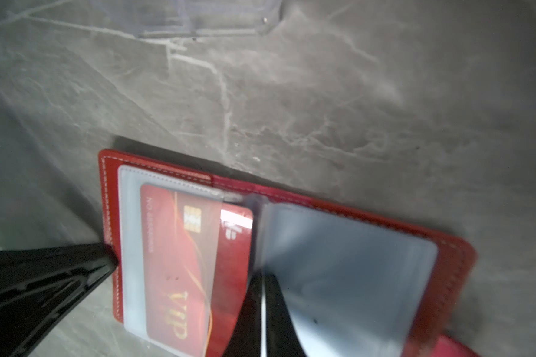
fingertip-to-red card holder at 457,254 lateral offset (metres; use signs: + is right) = 0.071
offset to the red credit card at 197,246, gripper frame (metres; positive means right and down and forward) = (-0.028, -0.016, 0.007)
Up/down to aim the gripper at the red card holder (camera frame) = up
